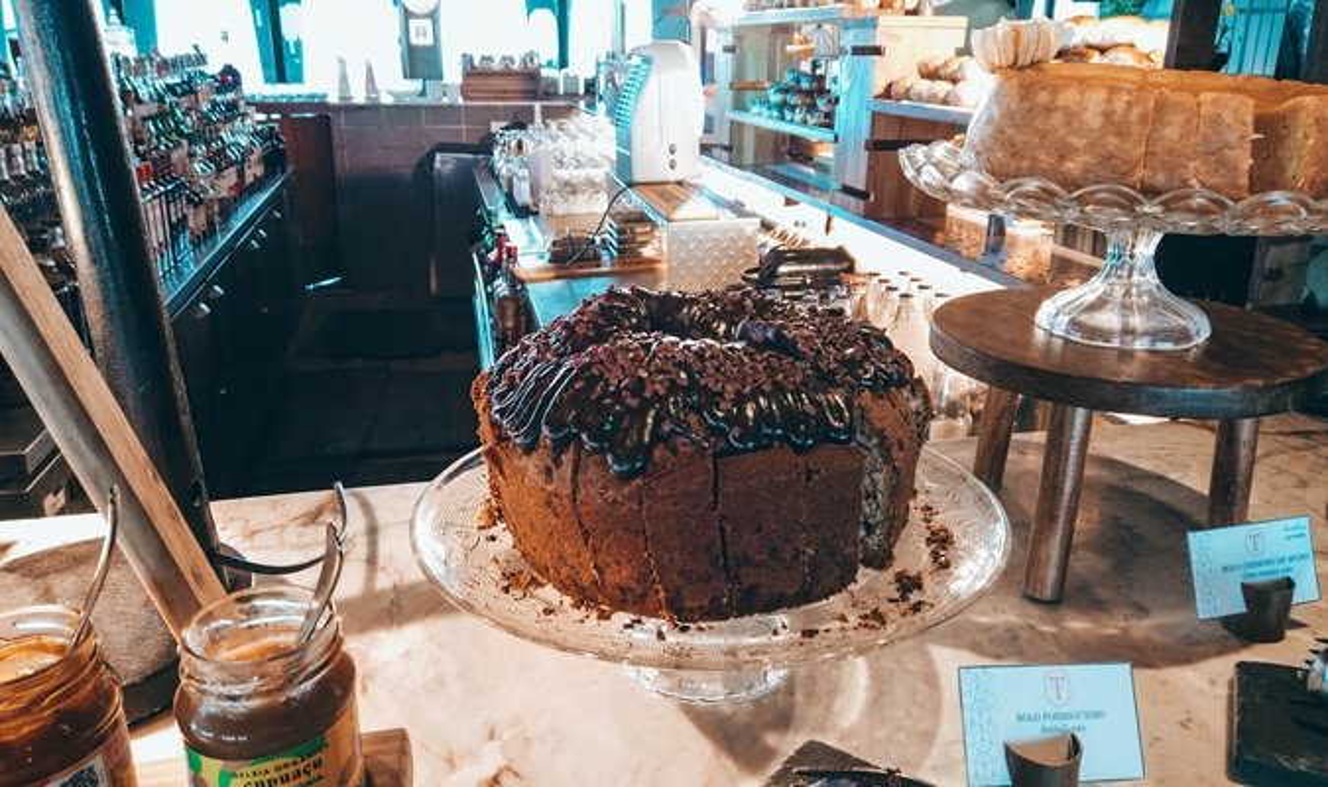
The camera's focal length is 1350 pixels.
| the glass cake stand seen at (724, 640) estimated length | 30.4 cm |
| farther of the metal spoon in jar seen at (99, 567) and the glass cake stand seen at (724, 640) | the glass cake stand |
